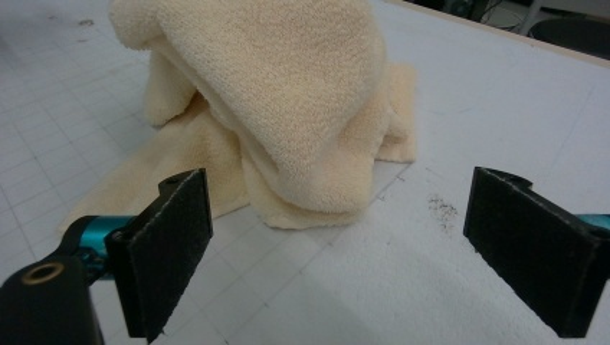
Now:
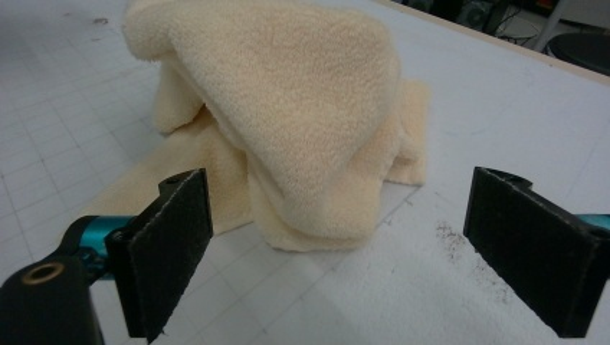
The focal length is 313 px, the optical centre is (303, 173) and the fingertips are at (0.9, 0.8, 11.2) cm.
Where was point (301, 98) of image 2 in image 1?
[289, 73]
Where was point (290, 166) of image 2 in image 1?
[282, 137]
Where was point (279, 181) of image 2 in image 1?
[272, 154]
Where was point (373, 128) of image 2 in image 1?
[361, 102]
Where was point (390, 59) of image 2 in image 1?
[374, 36]
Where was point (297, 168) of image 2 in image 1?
[289, 140]
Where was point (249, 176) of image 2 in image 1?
[243, 159]
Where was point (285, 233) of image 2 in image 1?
[281, 211]
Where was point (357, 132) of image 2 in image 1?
[346, 105]
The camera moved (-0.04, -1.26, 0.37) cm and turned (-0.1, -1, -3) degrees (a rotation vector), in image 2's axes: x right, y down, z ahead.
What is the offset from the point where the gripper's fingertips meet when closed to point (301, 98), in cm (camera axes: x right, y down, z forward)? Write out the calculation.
Same point in image 1: (289, 73)
Lens distortion: small
Corrected for the turn = (289, 73) rotated by (0.1, 1, 3) degrees = (300, 72)
Disparity in y = 72 - 98 = -26 px
Pixels from centre = 72 - 173 = -101 px
Depth = (focal length * move down - pixels from centre * move ahead) / disparity = (313 * (-1.26) - (-101) * 0.37) / (-26) = (-394.38 - (-37.37)) / (-26) = -357.01 / (-26) = 13.7 cm
Right of the camera = (x - centre x) * depth / focal length = (301 - 303) * 13.7 / 313 = -0.1 cm
Down from the camera = (y - centre y) * depth / focal length = (98 - 173) * 13.7 / 313 = -3.3 cm
From the fingertips = (right, down, depth) - fingertips = (-0.1, -3.3, 13.7) - (0.9, 0.8, 11.2) = (-1.0, -4.1, 2.5) cm
Between the fingers? no
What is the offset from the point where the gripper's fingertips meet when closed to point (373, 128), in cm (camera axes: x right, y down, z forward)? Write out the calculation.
Same point in image 1: (361, 102)
Lens distortion: small
Corrected for the turn = (361, 102) rotated by (0.1, 1, 3) degrees = (370, 104)
Disparity in y = 104 - 128 = -24 px
Pixels from centre = 104 - 173 = -69 px
Depth = (focal length * move down - pixels from centre * move ahead) / disparity = (313 * (-1.26) - (-69) * 0.37) / (-24) = (-394.38 - (-25.53)) / (-24) = -368.85 / (-24) = 15.4 cm
Right of the camera = (x - centre x) * depth / focal length = (373 - 303) * 15.4 / 313 = 3.4 cm
Down from the camera = (y - centre y) * depth / focal length = (128 - 173) * 15.4 / 313 = -2.2 cm
From the fingertips = (right, down, depth) - fingertips = (3.4, -2.2, 15.4) - (0.9, 0.8, 11.2) = (2.5, -3.0, 4.2) cm
Between the fingers? no
